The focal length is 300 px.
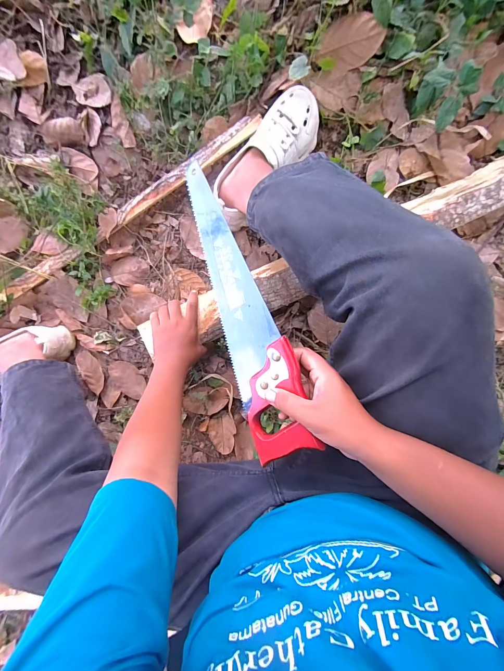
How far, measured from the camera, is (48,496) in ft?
1.345

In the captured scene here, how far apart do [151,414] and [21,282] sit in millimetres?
500

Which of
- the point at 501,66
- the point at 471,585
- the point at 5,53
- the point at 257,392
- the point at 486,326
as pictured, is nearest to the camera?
the point at 471,585

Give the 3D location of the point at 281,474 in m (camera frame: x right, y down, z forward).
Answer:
(0.042, 0.196, 0.422)

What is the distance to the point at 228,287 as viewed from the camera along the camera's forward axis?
0.396 m

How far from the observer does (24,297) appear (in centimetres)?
66.6

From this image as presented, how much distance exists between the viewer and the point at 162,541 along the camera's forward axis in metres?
0.290

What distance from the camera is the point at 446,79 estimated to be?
19.56 inches

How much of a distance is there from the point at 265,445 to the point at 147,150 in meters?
0.637

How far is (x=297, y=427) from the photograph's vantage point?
34.8cm

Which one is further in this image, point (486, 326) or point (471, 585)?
point (486, 326)

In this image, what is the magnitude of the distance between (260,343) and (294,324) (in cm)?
27.7

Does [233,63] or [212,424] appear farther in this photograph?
[212,424]

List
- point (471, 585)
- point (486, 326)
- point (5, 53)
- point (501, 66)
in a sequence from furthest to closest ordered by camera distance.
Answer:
point (5, 53) > point (501, 66) > point (486, 326) > point (471, 585)

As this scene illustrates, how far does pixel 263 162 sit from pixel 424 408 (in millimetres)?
466

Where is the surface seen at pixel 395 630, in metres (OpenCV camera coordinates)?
(0.091, 0.187, 0.189)

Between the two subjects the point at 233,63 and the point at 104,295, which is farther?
the point at 104,295

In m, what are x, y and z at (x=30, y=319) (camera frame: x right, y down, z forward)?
(-0.507, -0.038, 0.683)

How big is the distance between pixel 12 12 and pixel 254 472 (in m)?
1.007

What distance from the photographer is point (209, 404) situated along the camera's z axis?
0.696 m

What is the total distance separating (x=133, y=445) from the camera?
0.377 metres

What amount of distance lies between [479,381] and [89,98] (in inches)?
33.52

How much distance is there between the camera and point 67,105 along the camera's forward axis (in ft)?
2.098
